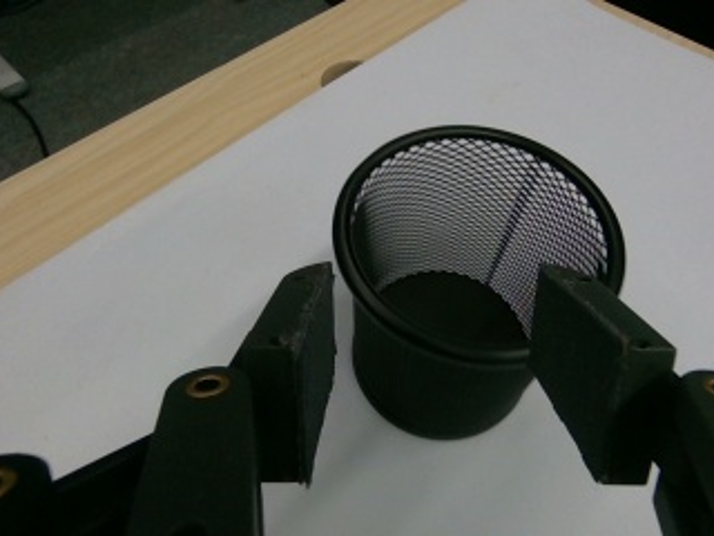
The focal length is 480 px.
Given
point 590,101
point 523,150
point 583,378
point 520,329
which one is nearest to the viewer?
point 583,378

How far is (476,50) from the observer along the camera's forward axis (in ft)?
1.204

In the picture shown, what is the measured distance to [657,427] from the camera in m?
0.071

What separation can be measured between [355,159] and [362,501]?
197 mm

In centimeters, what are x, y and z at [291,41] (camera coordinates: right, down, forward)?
(-5.2, -18.1, 38.9)

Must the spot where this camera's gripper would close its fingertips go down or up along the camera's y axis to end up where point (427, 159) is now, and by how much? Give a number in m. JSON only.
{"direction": "up", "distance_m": 0.047}

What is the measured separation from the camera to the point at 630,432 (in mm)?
72

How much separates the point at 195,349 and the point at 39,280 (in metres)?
0.099

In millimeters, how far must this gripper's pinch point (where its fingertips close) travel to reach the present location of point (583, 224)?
80

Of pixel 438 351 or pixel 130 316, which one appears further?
pixel 130 316

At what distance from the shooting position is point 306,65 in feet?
1.225

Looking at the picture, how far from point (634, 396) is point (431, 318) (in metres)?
0.164

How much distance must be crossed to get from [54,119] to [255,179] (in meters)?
1.224

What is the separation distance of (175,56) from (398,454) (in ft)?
4.768

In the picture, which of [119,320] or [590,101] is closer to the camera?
[119,320]

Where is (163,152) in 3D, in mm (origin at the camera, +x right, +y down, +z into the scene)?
(-128, -77, 332)

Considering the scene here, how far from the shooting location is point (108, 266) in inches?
10.62

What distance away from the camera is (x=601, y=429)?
75 mm

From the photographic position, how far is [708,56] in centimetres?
36.0

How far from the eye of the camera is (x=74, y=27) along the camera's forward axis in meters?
1.464

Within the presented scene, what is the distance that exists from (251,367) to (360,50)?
1.175ft

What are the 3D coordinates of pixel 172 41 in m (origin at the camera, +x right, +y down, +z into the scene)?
(-0.528, -0.654, 1.423)

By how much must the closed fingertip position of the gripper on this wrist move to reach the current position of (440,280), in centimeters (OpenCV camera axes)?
(2.4, 0.0, 13.2)

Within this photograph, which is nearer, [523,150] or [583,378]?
[583,378]

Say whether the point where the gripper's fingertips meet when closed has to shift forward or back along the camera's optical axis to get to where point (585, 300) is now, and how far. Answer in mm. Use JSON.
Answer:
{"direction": "back", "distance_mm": 30}

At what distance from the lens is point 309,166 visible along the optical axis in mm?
305

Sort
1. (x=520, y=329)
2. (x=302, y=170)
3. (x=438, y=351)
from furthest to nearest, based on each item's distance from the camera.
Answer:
(x=302, y=170) → (x=520, y=329) → (x=438, y=351)
